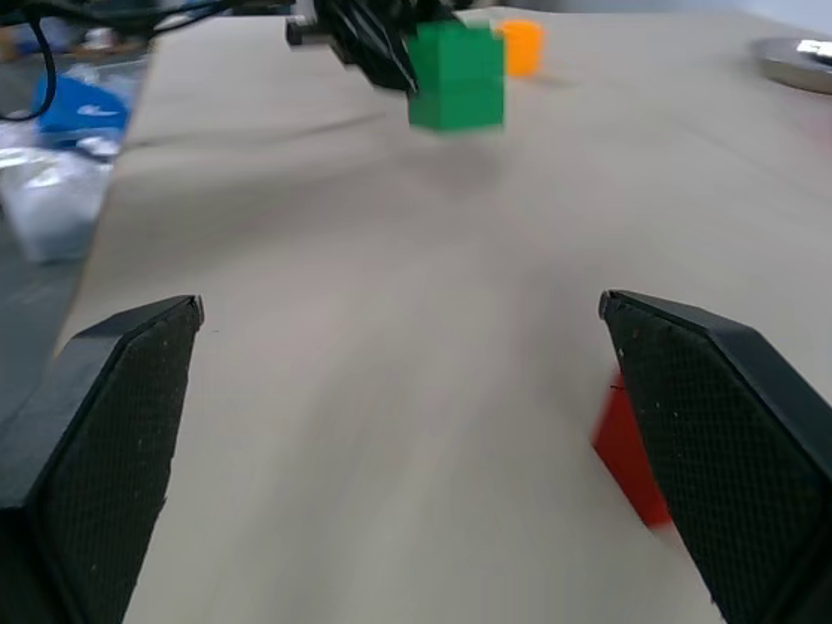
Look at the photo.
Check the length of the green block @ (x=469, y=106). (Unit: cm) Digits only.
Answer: 4.8
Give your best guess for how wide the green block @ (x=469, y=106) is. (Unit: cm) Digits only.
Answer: 2.1
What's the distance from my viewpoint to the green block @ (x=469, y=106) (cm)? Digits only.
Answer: 28.5
